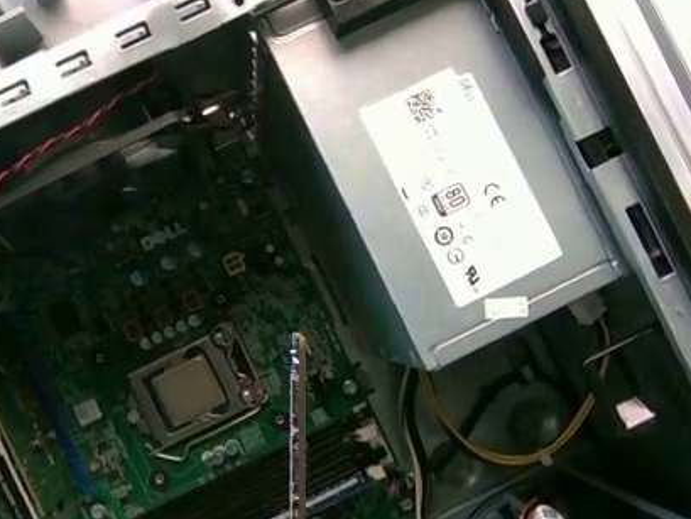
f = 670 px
Quick check: how far is the processor socket at x=200, y=387 from the motherboard at x=83, y=384? Report lengths in cm. Just the number.
Answer: 6.6
The processor socket — how wide is it in reality? Report lengths in cm. Just the number.
Answer: 6.7
